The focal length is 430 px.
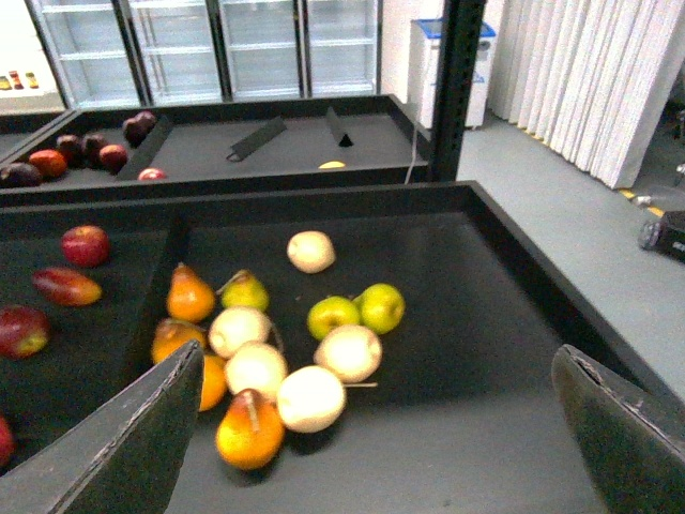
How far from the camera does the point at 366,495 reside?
46.8 cm

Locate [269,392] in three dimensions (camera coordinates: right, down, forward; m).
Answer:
(-0.092, 0.163, 0.534)

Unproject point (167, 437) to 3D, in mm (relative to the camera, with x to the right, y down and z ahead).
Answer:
(-34, 34, 82)

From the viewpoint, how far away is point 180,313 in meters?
0.69

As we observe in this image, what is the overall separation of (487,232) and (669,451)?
0.88m

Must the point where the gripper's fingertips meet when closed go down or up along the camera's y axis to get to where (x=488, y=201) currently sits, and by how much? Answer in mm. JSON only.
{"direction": "up", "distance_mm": 155}

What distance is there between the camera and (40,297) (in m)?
0.76

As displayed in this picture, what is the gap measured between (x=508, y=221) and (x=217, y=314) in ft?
1.96

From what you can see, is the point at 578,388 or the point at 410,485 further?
the point at 410,485

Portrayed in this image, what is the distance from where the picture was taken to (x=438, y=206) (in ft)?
3.29

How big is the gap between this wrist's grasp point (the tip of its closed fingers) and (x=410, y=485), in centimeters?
44.9

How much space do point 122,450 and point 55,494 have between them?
0.01 meters

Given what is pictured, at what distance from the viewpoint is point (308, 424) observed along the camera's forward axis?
50.3 cm

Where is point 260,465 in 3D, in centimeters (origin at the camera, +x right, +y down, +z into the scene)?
(-9.4, 23.2, 48.3)

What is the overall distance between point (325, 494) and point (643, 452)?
0.46 m

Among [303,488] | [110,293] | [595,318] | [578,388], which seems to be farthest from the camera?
[110,293]

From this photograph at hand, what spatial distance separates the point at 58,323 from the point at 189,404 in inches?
30.03

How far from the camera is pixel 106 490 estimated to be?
0.216 feet

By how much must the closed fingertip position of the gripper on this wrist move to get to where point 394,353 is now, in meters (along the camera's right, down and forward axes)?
(0.070, 0.116, 0.542)

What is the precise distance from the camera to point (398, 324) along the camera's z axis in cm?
69.9

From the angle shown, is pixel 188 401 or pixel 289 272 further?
pixel 289 272

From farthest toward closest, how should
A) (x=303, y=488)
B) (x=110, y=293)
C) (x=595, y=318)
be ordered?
(x=110, y=293), (x=595, y=318), (x=303, y=488)

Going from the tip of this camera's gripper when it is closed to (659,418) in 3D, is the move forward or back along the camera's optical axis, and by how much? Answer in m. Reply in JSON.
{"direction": "back", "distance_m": 0.027}

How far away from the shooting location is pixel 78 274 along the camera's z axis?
29.93 inches

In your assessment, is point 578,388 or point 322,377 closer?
point 578,388

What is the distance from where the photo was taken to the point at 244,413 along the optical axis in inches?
19.29

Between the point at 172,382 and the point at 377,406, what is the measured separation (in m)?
0.52
